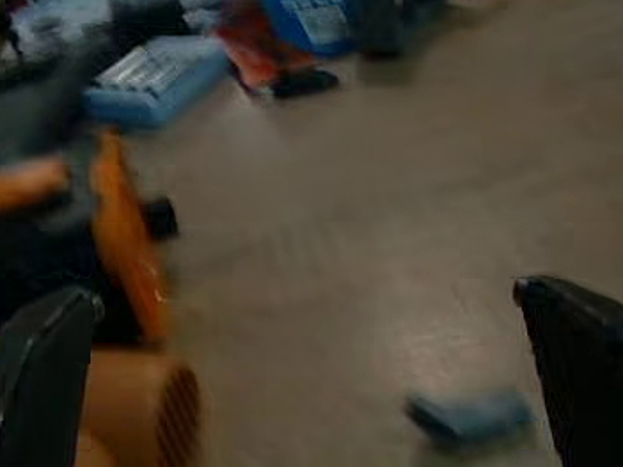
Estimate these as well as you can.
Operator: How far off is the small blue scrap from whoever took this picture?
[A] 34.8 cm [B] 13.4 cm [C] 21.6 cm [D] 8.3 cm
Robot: [C] 21.6 cm
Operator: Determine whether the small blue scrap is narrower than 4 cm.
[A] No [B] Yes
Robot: [B] Yes
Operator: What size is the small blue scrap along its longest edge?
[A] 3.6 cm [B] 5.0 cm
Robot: [A] 3.6 cm
